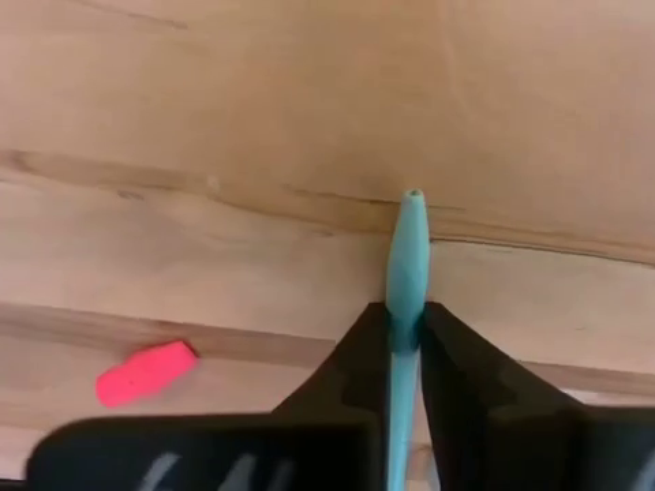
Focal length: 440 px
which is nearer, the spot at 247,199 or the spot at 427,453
the spot at 247,199
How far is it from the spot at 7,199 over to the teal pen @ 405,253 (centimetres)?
8.5 cm
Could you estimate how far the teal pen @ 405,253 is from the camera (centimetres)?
9.2 cm
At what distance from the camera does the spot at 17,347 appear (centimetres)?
12.7 cm
